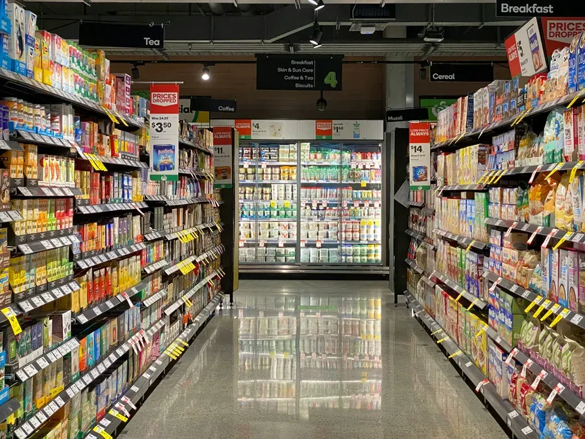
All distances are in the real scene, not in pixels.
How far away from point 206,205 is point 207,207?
0.02m

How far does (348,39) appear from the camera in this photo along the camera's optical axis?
10796 mm

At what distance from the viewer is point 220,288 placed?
9.85 meters

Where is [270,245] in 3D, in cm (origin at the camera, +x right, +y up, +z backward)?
(-45, -53, -1333)

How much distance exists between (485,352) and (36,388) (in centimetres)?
345

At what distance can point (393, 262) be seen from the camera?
10181mm

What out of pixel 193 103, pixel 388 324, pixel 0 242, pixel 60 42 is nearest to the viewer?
pixel 0 242

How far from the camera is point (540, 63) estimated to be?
4.58 meters

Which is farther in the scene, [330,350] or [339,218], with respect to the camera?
[339,218]

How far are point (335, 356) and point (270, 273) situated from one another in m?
6.18

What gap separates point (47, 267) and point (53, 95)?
932 millimetres

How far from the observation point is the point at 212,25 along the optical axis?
10.2 m

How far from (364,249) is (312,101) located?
333 centimetres

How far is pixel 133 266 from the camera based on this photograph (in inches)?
208

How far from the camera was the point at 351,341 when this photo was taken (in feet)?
24.6

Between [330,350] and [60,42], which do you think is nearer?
[60,42]

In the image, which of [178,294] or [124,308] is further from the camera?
[178,294]

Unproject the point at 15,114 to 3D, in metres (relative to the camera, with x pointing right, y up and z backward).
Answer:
(-1.34, 0.51, -3.21)

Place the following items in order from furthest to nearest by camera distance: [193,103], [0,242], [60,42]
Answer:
[193,103] → [60,42] → [0,242]

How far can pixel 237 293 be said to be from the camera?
11064 millimetres

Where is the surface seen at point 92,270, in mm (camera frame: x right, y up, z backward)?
(-1313, -337, -4345)

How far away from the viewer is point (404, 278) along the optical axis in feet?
32.9

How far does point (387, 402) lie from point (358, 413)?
0.38 metres
